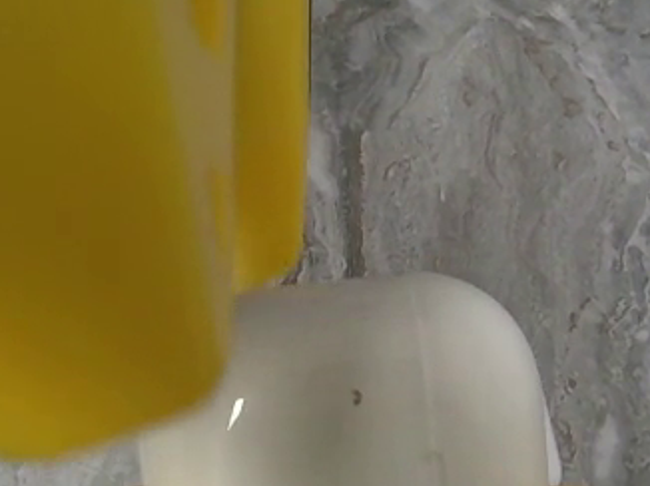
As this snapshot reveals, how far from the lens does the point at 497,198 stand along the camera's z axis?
40.9cm

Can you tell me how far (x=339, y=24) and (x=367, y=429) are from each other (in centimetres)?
36.5

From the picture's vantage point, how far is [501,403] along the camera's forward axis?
7.9 cm

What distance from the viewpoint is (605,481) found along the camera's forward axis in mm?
363

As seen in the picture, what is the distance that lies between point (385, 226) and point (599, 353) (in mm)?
129

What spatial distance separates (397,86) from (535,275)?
12.3 cm

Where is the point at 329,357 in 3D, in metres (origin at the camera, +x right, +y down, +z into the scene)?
(0.001, 0.011, 0.078)

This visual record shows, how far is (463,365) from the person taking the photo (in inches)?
3.08

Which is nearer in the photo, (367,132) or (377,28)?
(367,132)

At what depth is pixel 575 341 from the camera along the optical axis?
39.0cm

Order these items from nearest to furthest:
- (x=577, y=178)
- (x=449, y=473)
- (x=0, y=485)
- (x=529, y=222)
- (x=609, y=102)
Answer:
1. (x=449, y=473)
2. (x=0, y=485)
3. (x=529, y=222)
4. (x=577, y=178)
5. (x=609, y=102)

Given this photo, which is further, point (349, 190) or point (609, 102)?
point (609, 102)

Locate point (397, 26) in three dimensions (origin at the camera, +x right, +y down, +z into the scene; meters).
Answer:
(0.041, -0.120, 0.431)

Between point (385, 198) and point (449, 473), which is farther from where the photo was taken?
point (385, 198)

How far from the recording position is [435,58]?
1.419 ft

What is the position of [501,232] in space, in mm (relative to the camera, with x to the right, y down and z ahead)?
(91, -6, 400)

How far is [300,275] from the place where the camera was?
1.127 feet

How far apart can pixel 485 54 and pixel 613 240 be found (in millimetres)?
129

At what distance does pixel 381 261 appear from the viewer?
36.4 centimetres

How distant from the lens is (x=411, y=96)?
0.41 meters

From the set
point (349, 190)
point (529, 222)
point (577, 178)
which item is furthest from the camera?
point (577, 178)

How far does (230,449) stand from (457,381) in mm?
23

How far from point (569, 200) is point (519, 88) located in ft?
0.24
